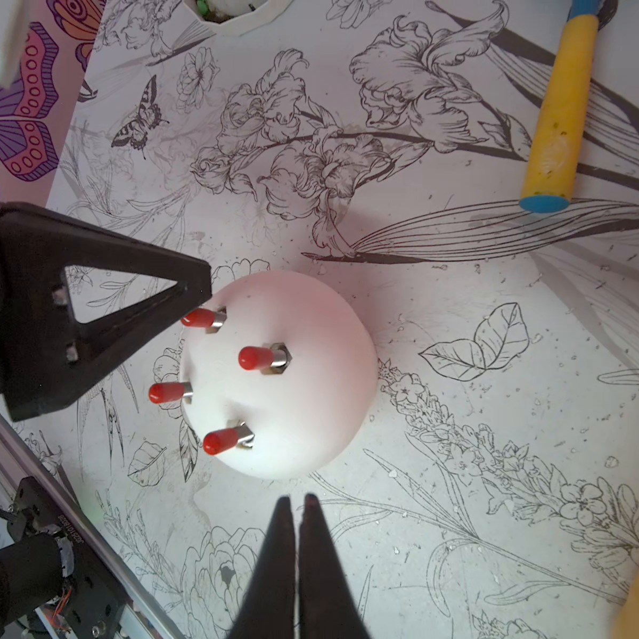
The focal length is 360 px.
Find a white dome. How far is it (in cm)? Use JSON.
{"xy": [289, 386], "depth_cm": 17.2}
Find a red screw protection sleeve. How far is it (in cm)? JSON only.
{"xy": [254, 357], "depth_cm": 15.3}
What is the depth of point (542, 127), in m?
0.21
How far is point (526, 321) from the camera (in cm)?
22.2
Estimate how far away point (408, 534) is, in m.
0.24
